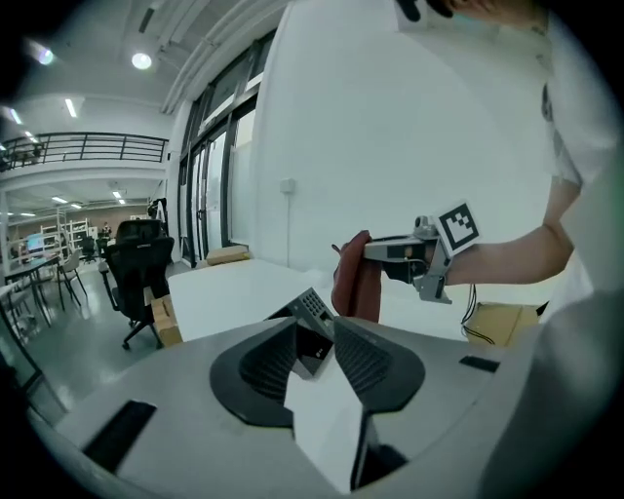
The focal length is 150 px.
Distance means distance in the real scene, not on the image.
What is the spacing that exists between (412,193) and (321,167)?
47.0 centimetres

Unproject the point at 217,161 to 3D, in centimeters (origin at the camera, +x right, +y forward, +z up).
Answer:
(-145.1, 179.7, 129.6)

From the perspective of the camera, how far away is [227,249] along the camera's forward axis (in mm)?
1051

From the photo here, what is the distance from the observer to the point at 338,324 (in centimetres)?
10.5

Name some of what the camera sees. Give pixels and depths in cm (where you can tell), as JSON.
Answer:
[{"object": "office chair", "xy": [137, 258]}, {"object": "cloth", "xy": [353, 284], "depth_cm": 24.8}, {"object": "keypad", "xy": [312, 311], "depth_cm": 30.5}]

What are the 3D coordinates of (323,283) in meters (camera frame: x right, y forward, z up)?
(0.039, 0.614, -0.154)

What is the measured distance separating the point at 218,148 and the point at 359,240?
265.1cm

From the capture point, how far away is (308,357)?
22.4cm

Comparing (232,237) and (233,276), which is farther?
(232,237)

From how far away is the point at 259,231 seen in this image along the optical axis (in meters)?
1.042

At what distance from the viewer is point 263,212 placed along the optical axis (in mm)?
999

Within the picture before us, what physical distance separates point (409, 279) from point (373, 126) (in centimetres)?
72.1

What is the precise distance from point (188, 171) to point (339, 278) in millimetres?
3796

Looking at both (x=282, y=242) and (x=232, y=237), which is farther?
(x=232, y=237)

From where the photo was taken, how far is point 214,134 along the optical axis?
177.8 cm

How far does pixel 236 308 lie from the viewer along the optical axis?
0.445 meters

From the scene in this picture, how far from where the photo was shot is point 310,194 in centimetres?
78.7

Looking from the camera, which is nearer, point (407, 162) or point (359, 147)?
point (407, 162)
